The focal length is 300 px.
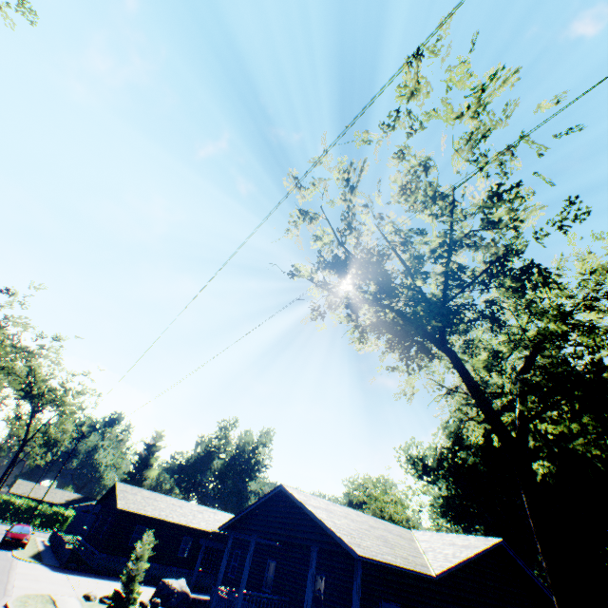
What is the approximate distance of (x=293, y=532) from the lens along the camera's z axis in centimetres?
1412

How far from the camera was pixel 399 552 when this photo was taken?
13117 millimetres

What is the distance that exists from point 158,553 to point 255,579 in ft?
48.2

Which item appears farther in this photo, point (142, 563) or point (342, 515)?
point (142, 563)

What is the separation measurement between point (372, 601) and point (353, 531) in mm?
4975

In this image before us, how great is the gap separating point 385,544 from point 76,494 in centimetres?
7955

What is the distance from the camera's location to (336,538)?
11594 mm

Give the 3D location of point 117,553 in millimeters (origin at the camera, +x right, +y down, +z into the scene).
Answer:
(-17136, 22892, 27906)

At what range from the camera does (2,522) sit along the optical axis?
42719mm

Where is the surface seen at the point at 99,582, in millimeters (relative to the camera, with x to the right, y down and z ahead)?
(-14847, 20221, 22047)

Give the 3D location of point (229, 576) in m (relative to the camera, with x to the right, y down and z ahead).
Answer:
(-5.75, 20.97, 23.42)

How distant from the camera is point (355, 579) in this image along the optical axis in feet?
35.2

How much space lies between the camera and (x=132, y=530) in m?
29.2

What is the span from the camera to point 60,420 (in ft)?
196

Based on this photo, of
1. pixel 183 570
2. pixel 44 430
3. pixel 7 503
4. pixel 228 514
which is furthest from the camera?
pixel 44 430

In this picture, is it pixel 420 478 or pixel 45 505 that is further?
pixel 45 505

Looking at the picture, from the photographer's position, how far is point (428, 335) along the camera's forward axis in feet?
40.8

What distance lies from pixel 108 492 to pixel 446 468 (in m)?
37.5

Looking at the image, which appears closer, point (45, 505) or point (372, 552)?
point (372, 552)

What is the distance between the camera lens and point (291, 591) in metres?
18.5

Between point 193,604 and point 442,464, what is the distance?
25238 mm

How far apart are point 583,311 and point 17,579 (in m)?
32.6

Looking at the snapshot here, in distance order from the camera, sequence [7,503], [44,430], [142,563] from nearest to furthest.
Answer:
[142,563], [7,503], [44,430]
